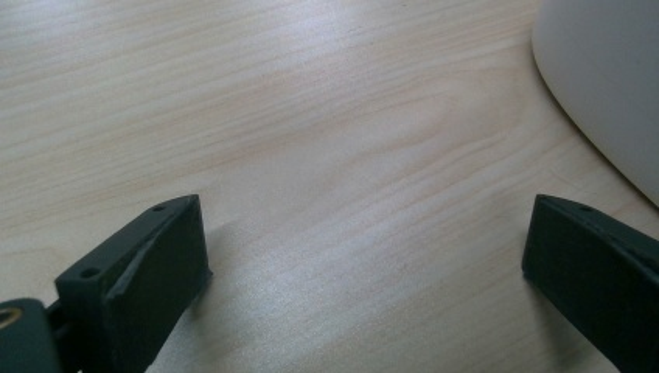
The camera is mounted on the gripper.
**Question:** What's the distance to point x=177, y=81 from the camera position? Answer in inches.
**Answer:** 5.4 in.

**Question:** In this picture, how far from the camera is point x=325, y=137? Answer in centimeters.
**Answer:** 12.5 cm.

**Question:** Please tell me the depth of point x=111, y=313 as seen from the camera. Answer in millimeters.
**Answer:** 56 mm.

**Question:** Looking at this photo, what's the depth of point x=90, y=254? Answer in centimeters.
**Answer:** 6.3 cm.

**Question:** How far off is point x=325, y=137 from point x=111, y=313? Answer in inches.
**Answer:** 3.4 in.

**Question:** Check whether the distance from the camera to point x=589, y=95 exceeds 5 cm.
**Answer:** Yep.

